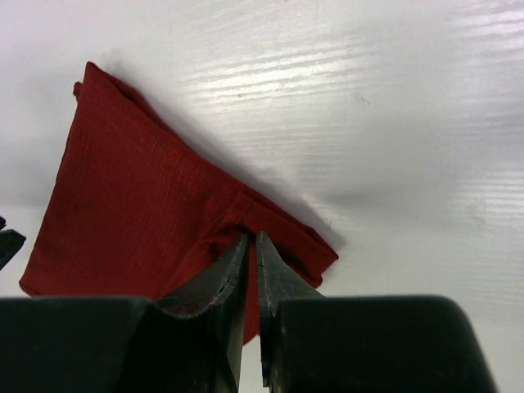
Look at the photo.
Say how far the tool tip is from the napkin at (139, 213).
Estimated at 10.4 centimeters.
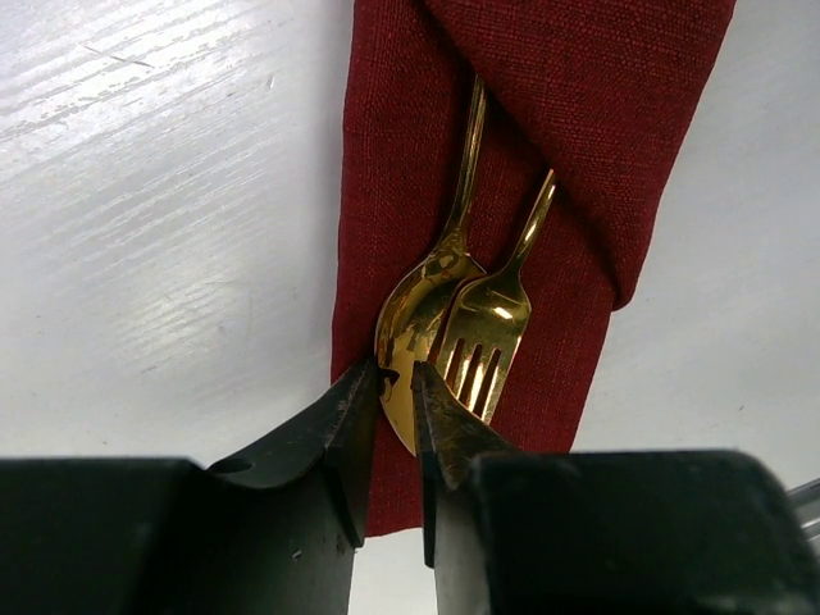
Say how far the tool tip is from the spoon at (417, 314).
Estimated at 2.0 centimeters.
